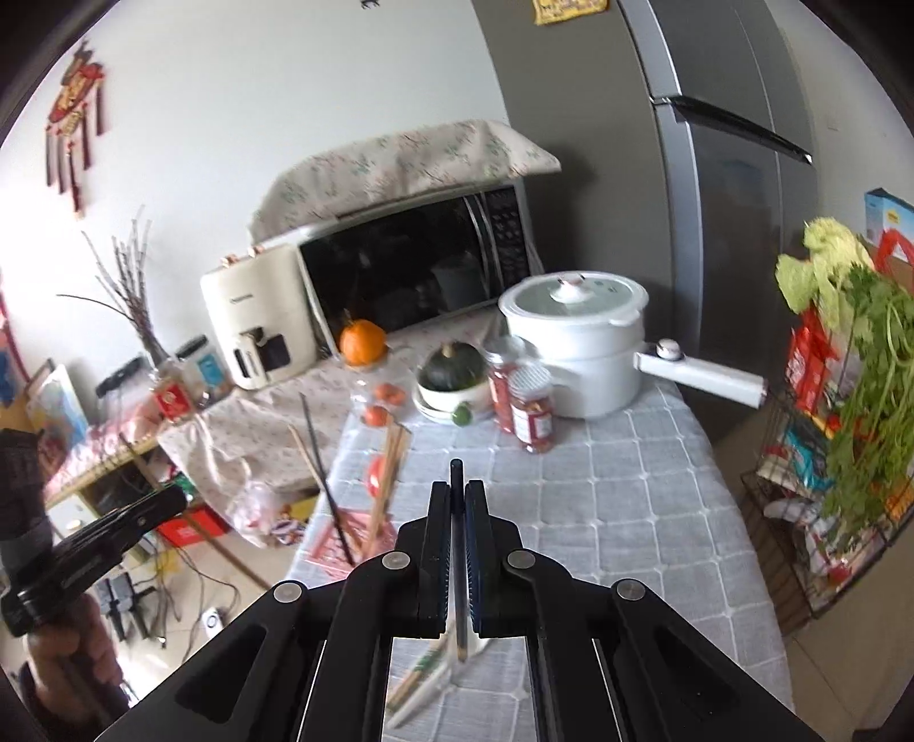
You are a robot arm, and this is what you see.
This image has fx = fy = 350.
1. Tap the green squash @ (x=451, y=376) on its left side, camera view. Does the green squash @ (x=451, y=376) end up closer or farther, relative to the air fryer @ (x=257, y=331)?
farther
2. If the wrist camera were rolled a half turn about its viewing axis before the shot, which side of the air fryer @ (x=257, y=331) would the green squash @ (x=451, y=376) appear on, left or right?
left
